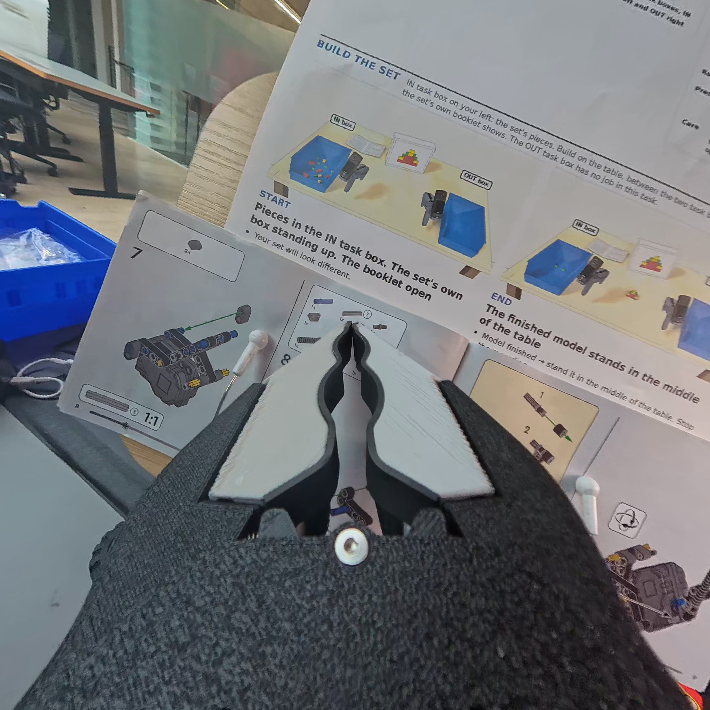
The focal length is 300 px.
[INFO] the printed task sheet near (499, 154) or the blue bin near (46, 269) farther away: the blue bin
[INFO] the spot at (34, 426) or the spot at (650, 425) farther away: the spot at (34, 426)
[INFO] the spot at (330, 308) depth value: 16 centimetres
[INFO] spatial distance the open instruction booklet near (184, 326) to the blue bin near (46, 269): 36 centimetres
